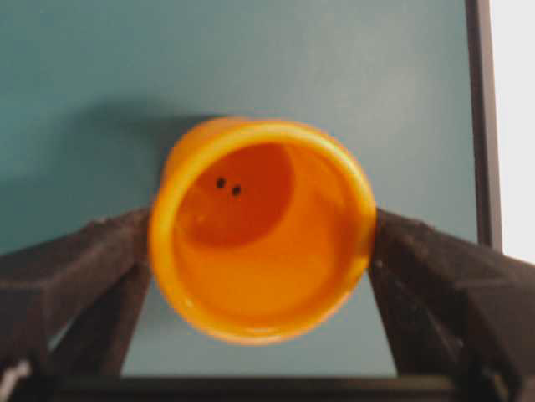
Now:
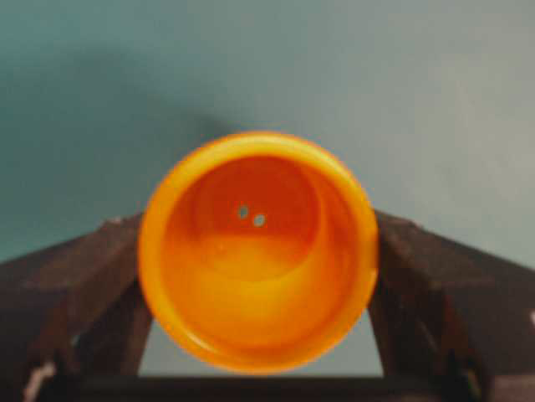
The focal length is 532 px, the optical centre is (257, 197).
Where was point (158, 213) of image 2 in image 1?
moved
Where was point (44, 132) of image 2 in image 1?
out of view
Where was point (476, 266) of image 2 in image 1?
on the gripper
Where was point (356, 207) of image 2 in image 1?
moved
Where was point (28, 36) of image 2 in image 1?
out of view
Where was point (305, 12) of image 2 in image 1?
out of view
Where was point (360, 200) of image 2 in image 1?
moved
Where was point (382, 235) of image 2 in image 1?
on the gripper
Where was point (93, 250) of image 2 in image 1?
on the gripper
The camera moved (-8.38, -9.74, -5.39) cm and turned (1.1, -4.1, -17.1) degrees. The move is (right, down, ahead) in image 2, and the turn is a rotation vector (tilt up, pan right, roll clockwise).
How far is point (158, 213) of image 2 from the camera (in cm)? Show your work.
Same point in image 1: it moved, so can't triangulate
Depth by eye ≈ 11.6 cm
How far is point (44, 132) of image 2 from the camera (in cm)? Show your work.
Same point in image 1: out of view, so can't triangulate
Depth by eye ≈ 20.2 cm
